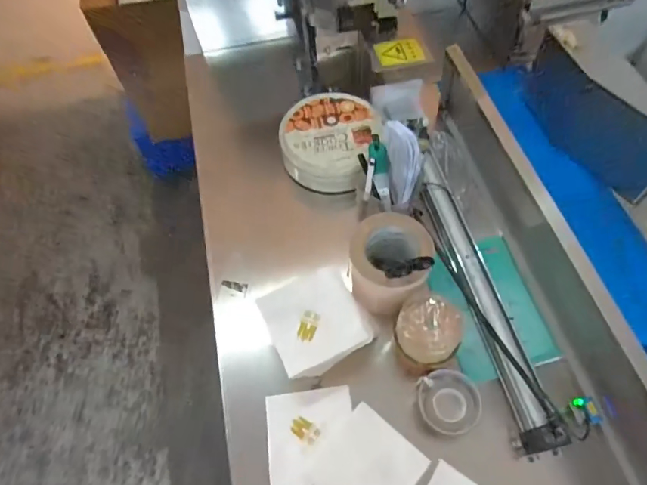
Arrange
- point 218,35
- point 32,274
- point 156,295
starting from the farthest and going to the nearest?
point 218,35
point 32,274
point 156,295

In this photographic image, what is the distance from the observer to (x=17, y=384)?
55.97 inches

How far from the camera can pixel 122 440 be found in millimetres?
1320

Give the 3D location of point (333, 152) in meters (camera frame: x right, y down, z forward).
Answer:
(0.019, -0.155, 0.761)

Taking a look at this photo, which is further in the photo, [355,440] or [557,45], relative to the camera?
[557,45]

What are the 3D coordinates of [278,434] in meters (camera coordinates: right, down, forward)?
(-0.058, 0.251, 0.584)

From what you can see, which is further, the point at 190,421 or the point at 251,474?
the point at 190,421

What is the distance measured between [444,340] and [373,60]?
50.0 cm

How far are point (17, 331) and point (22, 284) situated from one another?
0.675ft

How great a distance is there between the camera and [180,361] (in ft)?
4.643

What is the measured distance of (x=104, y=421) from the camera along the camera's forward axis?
1356 mm

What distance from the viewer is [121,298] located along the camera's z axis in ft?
5.043

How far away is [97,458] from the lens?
4.234 ft

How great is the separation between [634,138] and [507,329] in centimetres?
38.9

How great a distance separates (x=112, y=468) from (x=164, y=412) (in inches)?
7.36

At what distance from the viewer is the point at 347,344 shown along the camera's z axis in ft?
1.897

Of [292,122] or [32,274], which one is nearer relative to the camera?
[292,122]

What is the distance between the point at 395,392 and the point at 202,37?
1876 mm

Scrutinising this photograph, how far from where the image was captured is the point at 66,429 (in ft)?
4.398

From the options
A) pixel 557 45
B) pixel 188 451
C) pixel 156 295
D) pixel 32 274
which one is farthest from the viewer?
pixel 32 274

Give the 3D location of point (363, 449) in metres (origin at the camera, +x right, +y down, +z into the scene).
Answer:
(0.053, 0.266, 0.567)

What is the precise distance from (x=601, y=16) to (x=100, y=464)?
2.048 metres

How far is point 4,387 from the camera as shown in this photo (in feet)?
4.659
